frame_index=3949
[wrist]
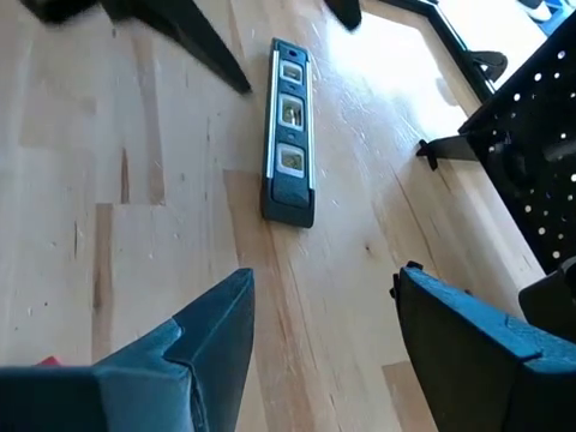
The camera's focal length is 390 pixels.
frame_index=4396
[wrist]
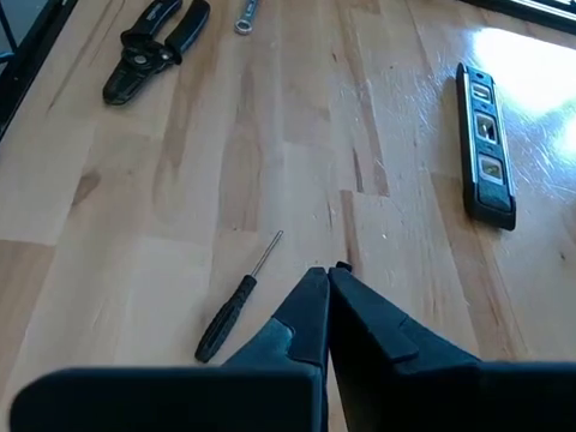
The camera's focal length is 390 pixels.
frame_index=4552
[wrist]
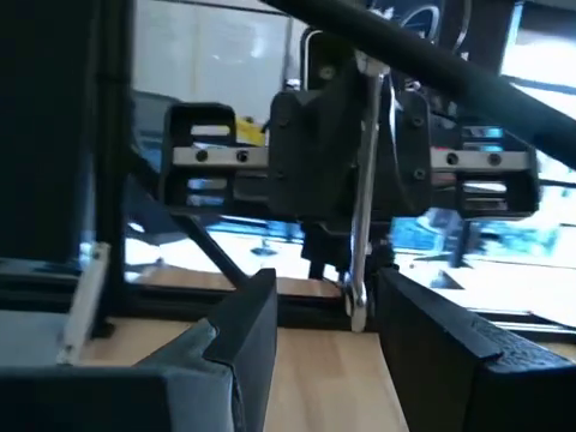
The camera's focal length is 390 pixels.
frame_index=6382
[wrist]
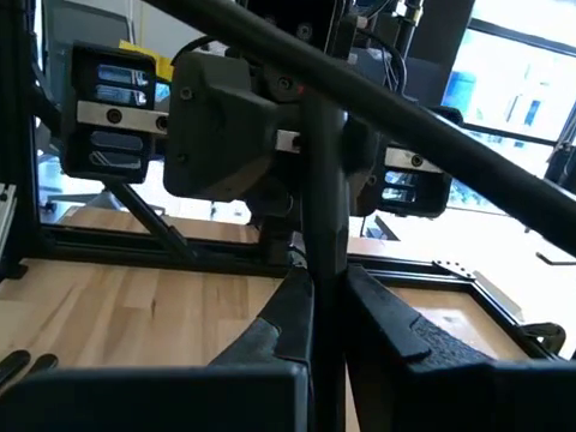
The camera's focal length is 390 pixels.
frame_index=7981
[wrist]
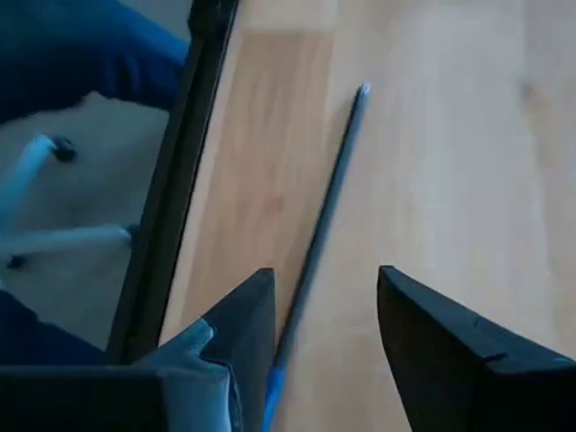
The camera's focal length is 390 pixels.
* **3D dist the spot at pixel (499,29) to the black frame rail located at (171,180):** 6.6 inches
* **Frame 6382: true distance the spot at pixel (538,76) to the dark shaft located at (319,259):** 164.6 inches
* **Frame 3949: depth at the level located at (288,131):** 13.0 inches
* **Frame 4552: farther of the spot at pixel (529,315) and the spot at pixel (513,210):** The spot at pixel (529,315)
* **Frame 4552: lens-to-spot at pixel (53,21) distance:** 18.8 inches
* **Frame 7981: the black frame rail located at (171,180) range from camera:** 6.9 inches
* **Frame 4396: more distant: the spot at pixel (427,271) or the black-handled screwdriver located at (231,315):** The spot at pixel (427,271)
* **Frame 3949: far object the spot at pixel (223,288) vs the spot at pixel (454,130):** The spot at pixel (454,130)
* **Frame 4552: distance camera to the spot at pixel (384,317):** 3.7 inches
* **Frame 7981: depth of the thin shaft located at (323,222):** 6.2 inches
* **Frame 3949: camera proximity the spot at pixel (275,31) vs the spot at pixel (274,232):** The spot at pixel (274,232)
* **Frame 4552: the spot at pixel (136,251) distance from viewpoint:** 21.2 inches
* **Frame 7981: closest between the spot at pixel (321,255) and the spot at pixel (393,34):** The spot at pixel (321,255)
